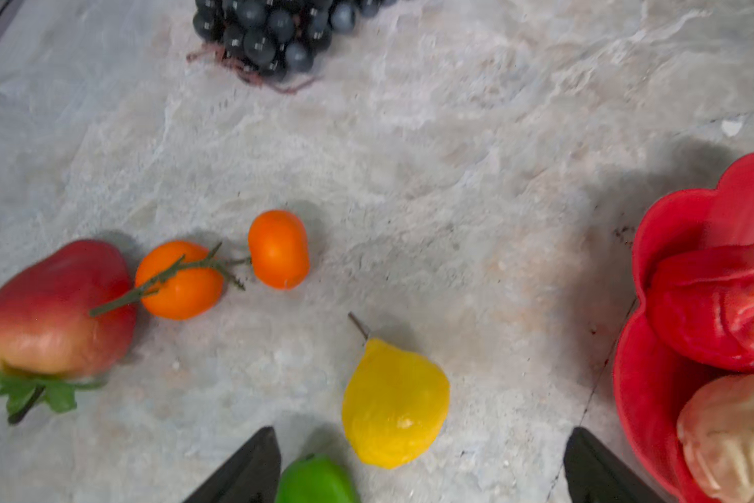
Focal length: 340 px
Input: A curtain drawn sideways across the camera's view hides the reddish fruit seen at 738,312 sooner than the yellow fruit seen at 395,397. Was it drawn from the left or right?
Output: right
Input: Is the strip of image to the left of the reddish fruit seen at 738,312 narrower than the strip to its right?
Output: no
